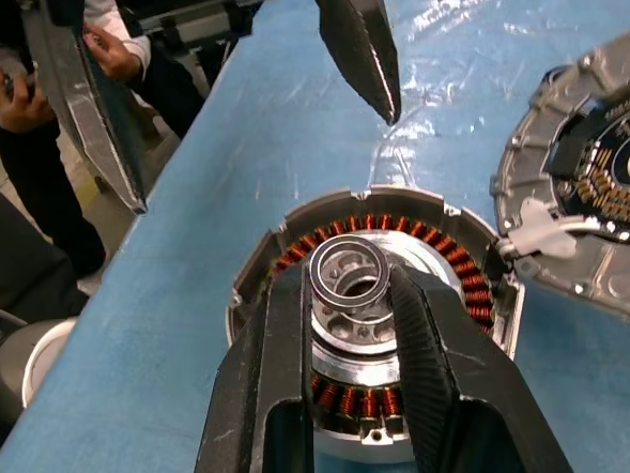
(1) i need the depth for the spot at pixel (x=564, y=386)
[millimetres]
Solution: 139mm
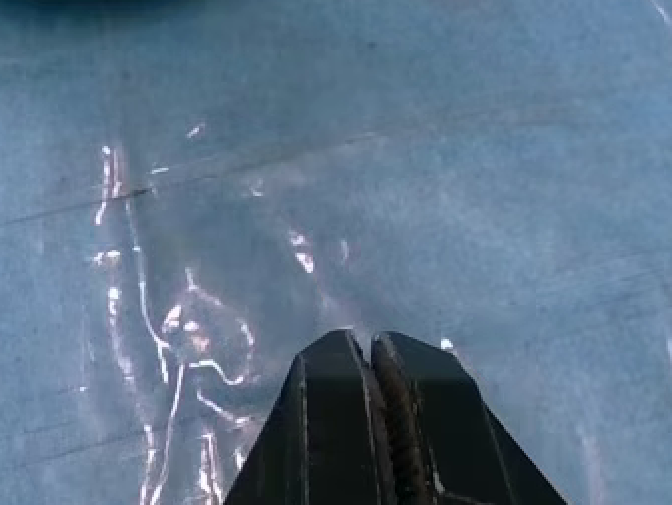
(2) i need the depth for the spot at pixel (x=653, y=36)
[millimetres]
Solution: 150mm
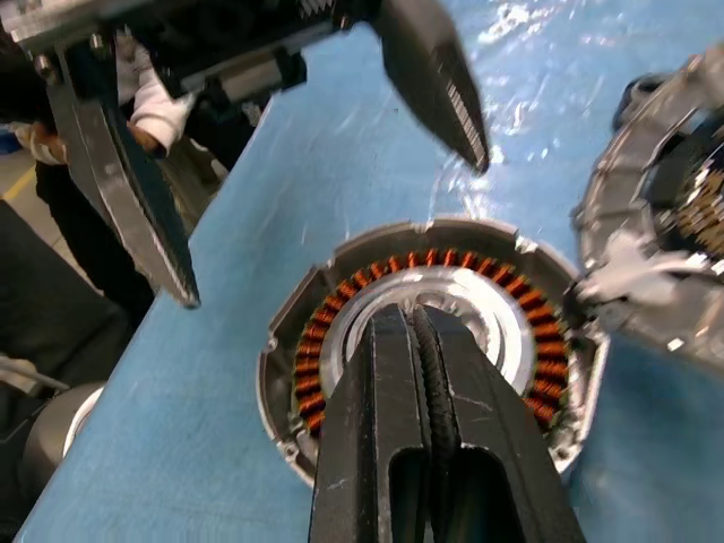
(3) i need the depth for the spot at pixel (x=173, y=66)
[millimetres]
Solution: 136mm
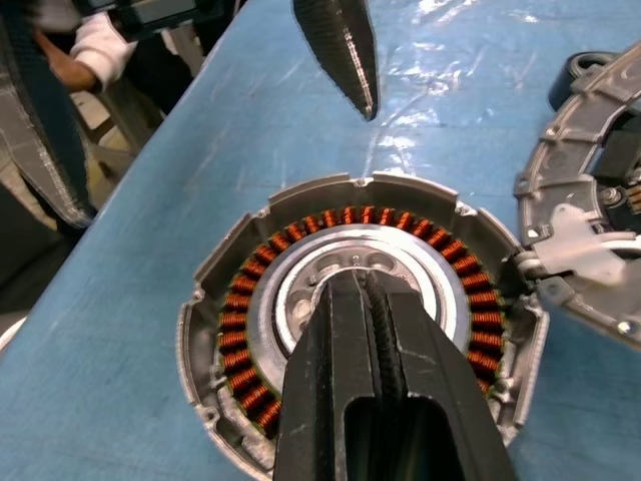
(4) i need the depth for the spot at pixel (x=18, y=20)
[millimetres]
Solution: 99mm
